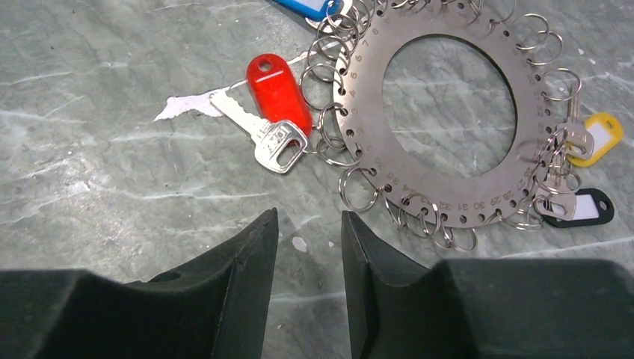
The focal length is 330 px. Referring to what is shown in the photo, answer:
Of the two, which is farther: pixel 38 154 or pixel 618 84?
pixel 618 84

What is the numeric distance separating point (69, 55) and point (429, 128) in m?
0.18

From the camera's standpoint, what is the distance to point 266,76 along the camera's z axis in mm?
162

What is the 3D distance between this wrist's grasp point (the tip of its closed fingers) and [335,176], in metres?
0.03

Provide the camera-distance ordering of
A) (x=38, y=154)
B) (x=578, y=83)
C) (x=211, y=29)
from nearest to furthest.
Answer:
(x=38, y=154) < (x=211, y=29) < (x=578, y=83)

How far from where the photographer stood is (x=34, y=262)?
0.432 ft

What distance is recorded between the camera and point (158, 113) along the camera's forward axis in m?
0.15

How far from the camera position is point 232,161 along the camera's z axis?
6.12 inches

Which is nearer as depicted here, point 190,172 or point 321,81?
point 190,172

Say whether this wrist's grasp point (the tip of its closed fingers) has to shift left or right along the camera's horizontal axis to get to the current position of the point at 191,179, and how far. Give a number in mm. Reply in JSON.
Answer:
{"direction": "left", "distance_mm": 55}

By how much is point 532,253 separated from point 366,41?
151 mm

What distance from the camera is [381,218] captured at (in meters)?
0.17

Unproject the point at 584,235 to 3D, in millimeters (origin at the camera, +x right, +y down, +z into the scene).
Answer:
(156, 34, 191)

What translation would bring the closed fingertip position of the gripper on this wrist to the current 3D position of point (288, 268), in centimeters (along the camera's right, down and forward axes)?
(-1.1, 2.4, 0.3)

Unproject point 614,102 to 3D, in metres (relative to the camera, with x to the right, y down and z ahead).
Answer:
(0.195, -0.050, 0.215)

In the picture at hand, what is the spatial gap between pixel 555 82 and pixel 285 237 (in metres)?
0.20

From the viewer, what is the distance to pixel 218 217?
15.0cm

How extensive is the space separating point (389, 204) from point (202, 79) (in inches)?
4.44

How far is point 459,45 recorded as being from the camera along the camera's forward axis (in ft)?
0.64

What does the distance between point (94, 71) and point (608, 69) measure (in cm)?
30.9

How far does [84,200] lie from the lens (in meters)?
0.14

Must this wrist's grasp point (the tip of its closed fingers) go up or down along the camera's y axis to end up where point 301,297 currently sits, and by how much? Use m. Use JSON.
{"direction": "down", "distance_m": 0.037}

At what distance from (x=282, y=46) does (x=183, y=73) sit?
0.05 metres

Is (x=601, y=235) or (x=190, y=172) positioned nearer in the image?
(x=190, y=172)

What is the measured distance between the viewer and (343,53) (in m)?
0.18

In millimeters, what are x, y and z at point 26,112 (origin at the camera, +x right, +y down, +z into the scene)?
(-130, -29, 141)

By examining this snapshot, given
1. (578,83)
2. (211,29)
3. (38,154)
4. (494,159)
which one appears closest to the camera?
(38,154)
